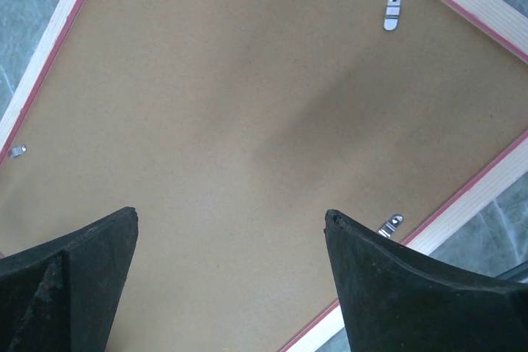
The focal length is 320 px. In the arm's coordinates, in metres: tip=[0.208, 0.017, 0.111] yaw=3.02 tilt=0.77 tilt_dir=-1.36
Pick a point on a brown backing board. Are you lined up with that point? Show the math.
Brown backing board: at (241, 115)
Where the gripper would land if lowered straight down: (275, 179)
Error right in the picture ~ -0.027 m
Error up in the picture ~ 0.049 m
Picture right, in the arm's axes = (cos(yaw), sin(yaw)) = (cos(3.02), sin(3.02)) = (-0.993, 0.121)
Picture up, in the arm's axes = (-sin(yaw), cos(yaw)) = (-0.121, -0.993)
Move = error right * picture right + error up * picture up = -0.027 * (-0.993, 0.121) + 0.049 * (-0.121, -0.993) = (0.021, -0.052) m
New position = tip + move = (0.208, 0.017) + (0.021, -0.052) = (0.229, -0.035) m
Length of the move = sqrt(0.021**2 + (-0.052)**2) = 0.056 m
Lined up (within 0.02 m)? 0.056 >= 0.02, so no
